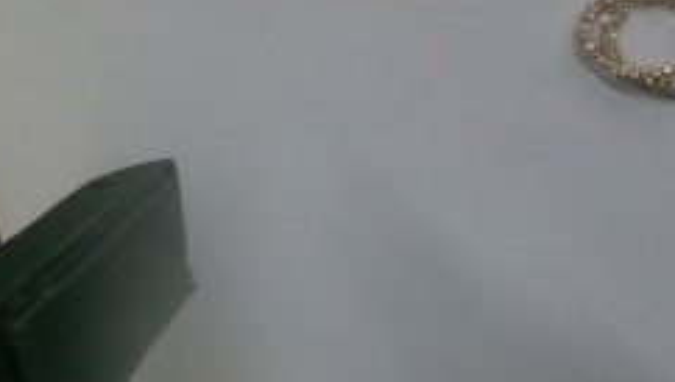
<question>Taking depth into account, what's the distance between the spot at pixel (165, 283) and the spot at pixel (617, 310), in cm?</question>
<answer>The spot at pixel (617, 310) lies at a distance from the spot at pixel (165, 283) of about 10.3 cm.</answer>
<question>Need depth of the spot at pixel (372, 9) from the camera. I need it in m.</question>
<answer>In this image, the depth of the spot at pixel (372, 9) is roughly 0.209 m.</answer>
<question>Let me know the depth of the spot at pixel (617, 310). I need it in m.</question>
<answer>The range from the camera to the spot at pixel (617, 310) is 0.138 m.</answer>
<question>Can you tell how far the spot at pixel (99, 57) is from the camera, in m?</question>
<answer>The depth of the spot at pixel (99, 57) is 0.226 m.</answer>
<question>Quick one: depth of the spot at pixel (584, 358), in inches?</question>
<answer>The spot at pixel (584, 358) appears at a camera distance of 5.3 in.</answer>
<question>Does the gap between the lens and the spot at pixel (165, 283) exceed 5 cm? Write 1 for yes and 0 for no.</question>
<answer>1</answer>
